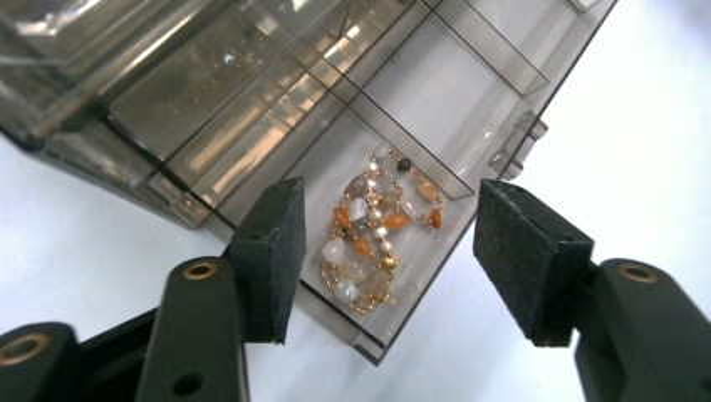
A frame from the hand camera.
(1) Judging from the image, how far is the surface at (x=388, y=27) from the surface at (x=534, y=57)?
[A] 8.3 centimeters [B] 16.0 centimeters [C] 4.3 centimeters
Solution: [A] 8.3 centimeters
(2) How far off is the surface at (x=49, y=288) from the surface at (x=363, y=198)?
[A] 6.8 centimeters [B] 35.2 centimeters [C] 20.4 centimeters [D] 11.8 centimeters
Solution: [D] 11.8 centimeters
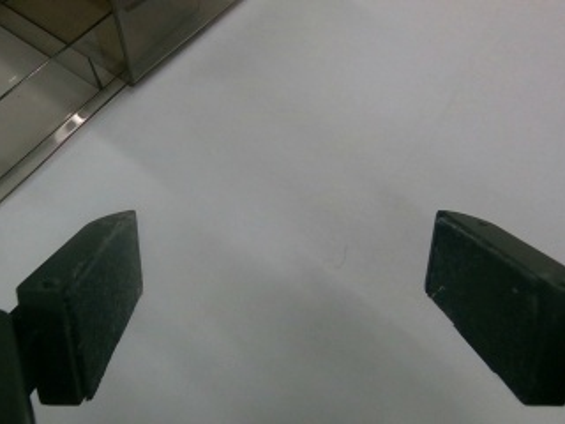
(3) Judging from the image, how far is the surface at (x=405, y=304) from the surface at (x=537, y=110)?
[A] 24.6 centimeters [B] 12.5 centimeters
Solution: [B] 12.5 centimeters
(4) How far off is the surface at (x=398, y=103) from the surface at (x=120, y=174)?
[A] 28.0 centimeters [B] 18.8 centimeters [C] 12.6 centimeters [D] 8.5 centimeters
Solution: [C] 12.6 centimeters
